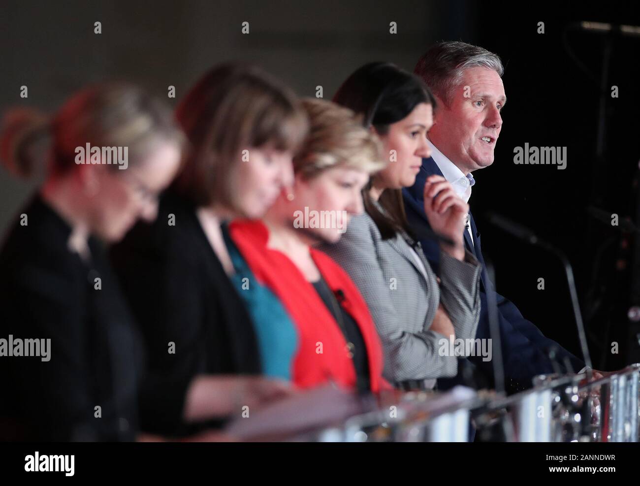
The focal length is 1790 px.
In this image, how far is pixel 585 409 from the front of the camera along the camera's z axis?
5.44m

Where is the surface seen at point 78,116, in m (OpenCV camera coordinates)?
(-0.52, -0.27, 3.85)

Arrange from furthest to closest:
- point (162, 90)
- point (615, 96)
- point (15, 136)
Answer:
1. point (615, 96)
2. point (162, 90)
3. point (15, 136)

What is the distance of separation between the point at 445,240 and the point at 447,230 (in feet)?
0.11

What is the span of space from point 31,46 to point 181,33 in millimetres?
488

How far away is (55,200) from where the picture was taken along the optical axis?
12.3 feet

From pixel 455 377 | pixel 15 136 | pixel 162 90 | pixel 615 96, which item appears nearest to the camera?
pixel 15 136

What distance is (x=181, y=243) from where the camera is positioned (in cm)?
398

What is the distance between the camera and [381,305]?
493cm

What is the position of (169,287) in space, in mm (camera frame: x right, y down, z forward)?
(-330, 97, 3928)

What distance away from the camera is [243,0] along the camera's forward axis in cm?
522

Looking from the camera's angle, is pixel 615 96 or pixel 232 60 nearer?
pixel 232 60

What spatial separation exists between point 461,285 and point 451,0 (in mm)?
1154

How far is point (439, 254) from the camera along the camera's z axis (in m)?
5.42

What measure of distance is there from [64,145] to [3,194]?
45 centimetres

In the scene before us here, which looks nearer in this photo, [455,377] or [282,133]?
[282,133]

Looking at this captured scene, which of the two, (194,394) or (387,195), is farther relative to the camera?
(387,195)

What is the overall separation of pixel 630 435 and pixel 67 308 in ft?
8.59

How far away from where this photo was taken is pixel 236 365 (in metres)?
4.04

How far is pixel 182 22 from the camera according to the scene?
501cm

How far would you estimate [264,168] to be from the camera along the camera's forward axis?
4227mm
